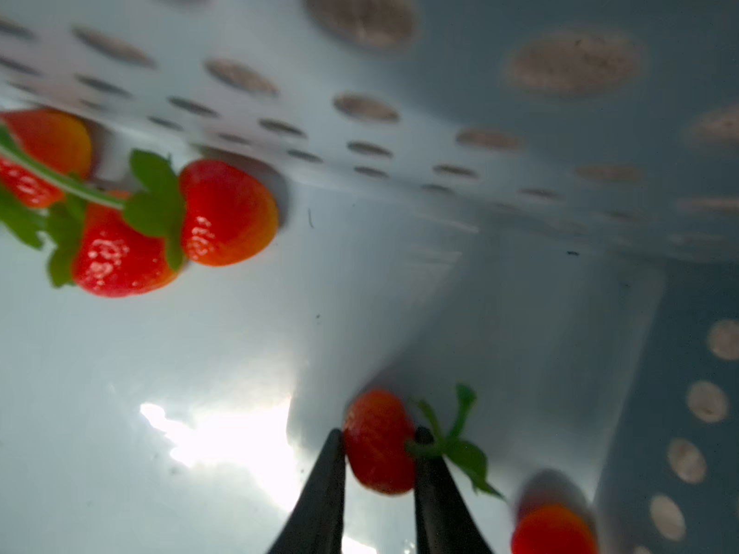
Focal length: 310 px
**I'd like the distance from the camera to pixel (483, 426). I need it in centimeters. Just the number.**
9.5

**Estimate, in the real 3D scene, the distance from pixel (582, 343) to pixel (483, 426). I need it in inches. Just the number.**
1.5

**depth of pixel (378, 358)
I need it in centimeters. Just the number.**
9.4

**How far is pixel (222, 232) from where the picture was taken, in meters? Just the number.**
0.075

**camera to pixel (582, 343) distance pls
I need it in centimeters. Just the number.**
9.1

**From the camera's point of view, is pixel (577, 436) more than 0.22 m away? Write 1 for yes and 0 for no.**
0

